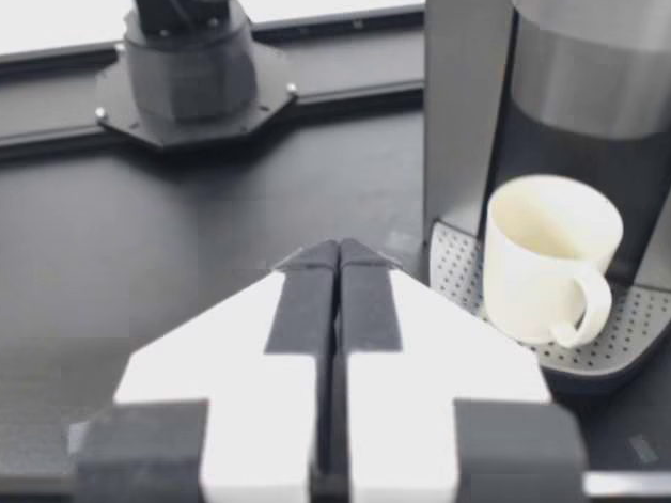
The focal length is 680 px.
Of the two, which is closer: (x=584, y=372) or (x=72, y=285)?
(x=584, y=372)

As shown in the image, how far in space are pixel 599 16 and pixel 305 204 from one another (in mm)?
350

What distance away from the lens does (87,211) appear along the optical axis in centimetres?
61.1

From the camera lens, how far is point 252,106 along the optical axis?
676 mm

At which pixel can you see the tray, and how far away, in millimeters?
(602,342), 458 millimeters

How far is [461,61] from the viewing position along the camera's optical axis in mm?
435

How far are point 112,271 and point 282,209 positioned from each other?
6.09 inches

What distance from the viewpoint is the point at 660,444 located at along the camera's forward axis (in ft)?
1.434

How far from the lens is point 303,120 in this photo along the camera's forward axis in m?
0.714

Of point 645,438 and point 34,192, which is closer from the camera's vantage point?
point 645,438

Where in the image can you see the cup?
[548, 257]

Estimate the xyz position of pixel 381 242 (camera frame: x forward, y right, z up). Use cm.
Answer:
(57.5, 3.9, 0.7)

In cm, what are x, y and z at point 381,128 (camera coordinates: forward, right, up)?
(69.9, 4.8, 12.6)

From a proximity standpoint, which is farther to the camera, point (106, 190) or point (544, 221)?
point (106, 190)

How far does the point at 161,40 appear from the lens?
624 millimetres

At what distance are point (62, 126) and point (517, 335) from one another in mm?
504

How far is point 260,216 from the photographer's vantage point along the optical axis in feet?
1.978

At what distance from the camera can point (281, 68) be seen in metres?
0.726

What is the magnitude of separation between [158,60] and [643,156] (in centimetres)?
41.9
